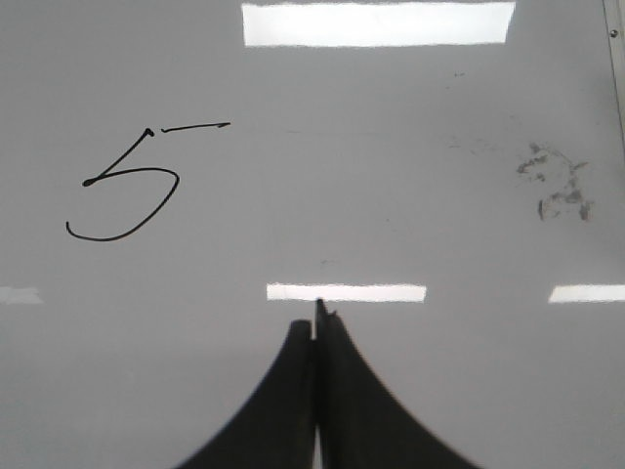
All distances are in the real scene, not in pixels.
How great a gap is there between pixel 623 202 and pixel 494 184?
0.092 m

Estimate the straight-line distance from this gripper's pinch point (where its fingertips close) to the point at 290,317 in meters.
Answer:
0.222

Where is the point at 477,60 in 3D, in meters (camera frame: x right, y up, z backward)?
(0.127, 0.124, -0.369)

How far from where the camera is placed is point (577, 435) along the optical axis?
0.320 meters

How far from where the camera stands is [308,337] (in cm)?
10.1

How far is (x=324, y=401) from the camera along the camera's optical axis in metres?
0.085

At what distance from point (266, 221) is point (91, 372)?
0.513 ft

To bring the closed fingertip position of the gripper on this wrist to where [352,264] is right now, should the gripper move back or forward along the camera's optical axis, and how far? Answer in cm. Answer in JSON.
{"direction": "forward", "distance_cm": 22.5}

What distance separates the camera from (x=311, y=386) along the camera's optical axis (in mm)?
84

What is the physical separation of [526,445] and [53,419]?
314mm

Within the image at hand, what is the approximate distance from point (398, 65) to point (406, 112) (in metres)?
0.038

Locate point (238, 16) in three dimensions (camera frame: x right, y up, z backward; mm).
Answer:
(-55, 160, -374)

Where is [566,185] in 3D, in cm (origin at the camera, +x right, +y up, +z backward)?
(18.6, 2.8, -35.1)

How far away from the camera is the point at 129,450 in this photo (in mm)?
319

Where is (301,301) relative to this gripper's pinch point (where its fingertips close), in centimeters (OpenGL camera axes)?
(-0.9, -2.3, -22.1)

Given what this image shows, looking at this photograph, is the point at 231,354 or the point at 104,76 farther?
the point at 104,76

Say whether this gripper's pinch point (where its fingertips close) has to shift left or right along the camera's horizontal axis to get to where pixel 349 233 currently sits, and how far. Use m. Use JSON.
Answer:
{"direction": "right", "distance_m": 0.025}

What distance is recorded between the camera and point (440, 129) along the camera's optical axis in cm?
36.0

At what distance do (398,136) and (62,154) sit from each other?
0.249 meters

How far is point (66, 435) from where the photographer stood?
32.1cm

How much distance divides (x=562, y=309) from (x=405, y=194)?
5.21 inches

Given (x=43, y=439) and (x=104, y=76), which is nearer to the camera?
(x=43, y=439)

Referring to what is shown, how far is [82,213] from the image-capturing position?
0.349 meters

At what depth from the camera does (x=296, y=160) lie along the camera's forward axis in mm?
356
